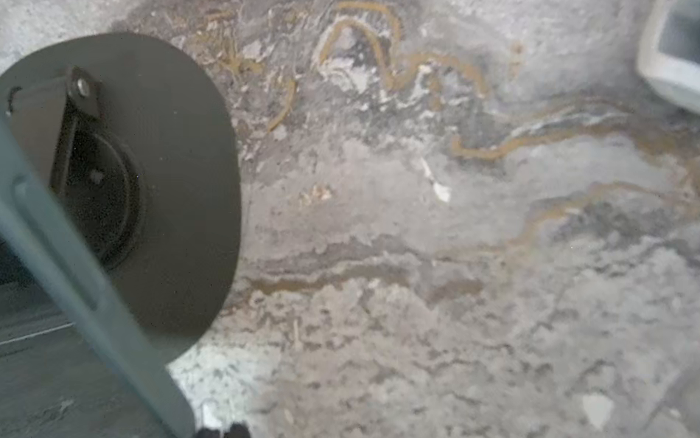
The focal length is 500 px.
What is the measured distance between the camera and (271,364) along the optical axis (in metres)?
0.113

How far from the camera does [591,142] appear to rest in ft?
0.378

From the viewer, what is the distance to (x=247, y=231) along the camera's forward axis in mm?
115

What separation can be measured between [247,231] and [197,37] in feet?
0.157

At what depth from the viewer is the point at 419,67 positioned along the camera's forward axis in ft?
0.381

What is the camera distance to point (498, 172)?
0.115 m

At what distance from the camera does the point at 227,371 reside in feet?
0.372

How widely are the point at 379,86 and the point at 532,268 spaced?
4.7 cm

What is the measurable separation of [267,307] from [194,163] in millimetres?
36

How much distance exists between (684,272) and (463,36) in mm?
59

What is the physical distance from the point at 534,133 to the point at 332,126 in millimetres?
41

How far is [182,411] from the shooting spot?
0.246ft

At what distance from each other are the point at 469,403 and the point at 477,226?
34 mm

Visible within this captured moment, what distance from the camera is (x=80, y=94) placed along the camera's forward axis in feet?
0.351

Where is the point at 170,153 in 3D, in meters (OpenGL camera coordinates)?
(-0.044, 0.015, -0.114)

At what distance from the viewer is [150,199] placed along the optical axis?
114 millimetres

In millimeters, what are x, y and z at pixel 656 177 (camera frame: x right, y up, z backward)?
(57, 9, -115)

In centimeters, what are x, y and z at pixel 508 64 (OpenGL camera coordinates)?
(3.2, 3.2, -11.6)
